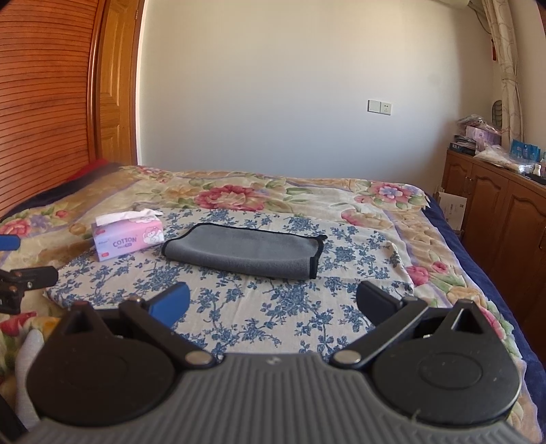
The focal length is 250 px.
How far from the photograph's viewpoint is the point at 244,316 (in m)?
0.331

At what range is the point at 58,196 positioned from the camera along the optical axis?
2.120 ft

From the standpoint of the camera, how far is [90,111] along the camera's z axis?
81.2 cm

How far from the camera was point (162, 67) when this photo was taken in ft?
5.171

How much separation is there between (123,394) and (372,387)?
2.17 inches

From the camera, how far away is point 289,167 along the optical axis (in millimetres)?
1755

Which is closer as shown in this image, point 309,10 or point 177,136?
point 309,10

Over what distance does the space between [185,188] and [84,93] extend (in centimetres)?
66.8

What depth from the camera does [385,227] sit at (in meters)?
0.676

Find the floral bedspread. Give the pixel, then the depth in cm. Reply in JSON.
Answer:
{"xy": [238, 194], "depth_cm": 89.6}

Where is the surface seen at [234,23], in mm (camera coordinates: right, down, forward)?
(-283, -1435, 1379)

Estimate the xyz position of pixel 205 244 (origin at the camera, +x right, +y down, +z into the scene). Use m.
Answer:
(-0.138, 0.040, 0.495)

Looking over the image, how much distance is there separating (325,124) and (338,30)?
0.707m

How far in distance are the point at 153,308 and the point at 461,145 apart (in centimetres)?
185.2

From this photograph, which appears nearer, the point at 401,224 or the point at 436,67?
the point at 401,224

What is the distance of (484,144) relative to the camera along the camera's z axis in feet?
3.609

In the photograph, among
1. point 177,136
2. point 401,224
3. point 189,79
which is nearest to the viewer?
point 401,224

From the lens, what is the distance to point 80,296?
1.019 ft

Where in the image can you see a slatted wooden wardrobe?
(43, 101)
